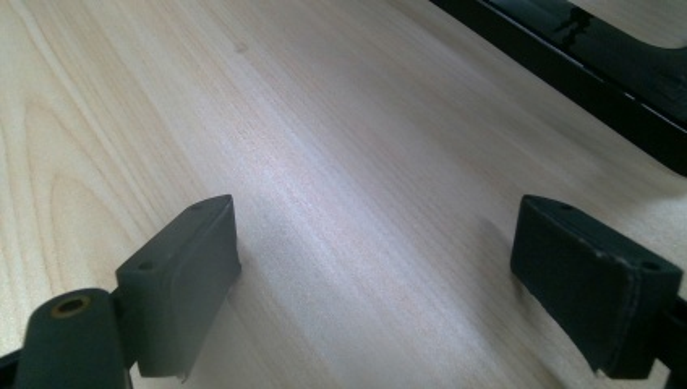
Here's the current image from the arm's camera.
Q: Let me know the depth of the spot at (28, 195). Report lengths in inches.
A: I'd say 4.5 inches.
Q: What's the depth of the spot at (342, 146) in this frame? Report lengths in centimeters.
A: 12.3 centimeters or so.
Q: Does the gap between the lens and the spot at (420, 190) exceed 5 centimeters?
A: Yep.
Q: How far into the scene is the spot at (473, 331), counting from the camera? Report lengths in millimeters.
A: Maybe 93 millimeters.
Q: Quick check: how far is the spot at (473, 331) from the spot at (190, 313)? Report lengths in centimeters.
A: Straight line: 7.0 centimeters.
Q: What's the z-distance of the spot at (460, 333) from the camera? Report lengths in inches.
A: About 3.7 inches.
